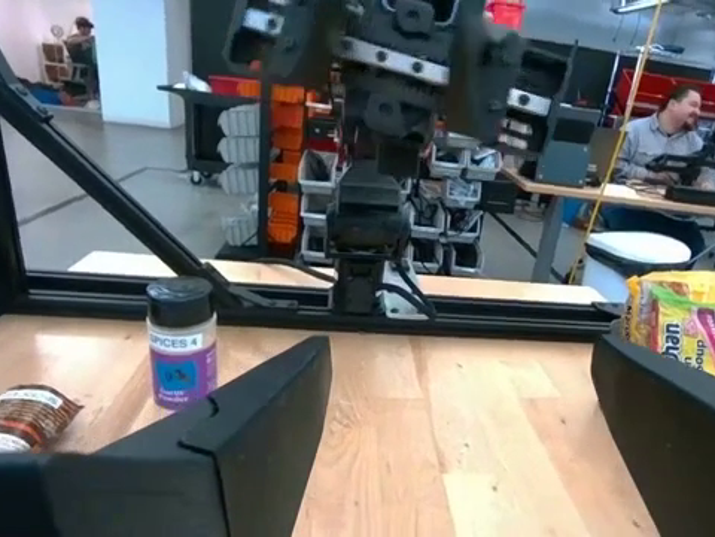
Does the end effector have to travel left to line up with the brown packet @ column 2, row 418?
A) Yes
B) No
A
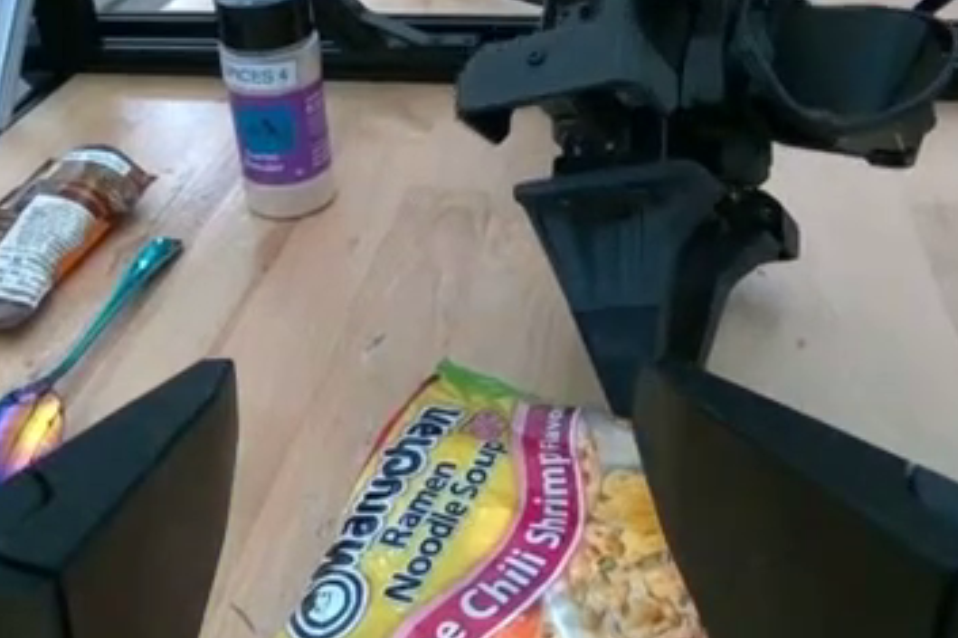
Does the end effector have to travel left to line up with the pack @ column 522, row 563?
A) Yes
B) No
B
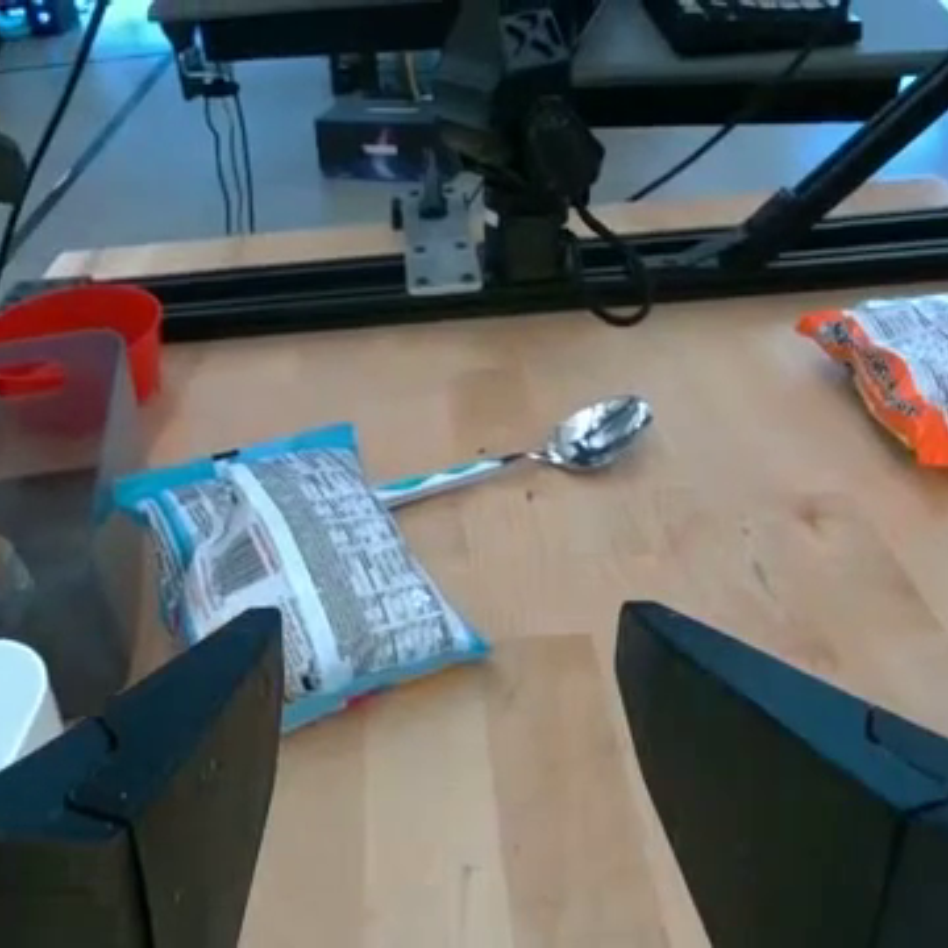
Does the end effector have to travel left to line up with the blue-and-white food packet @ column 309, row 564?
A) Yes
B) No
A
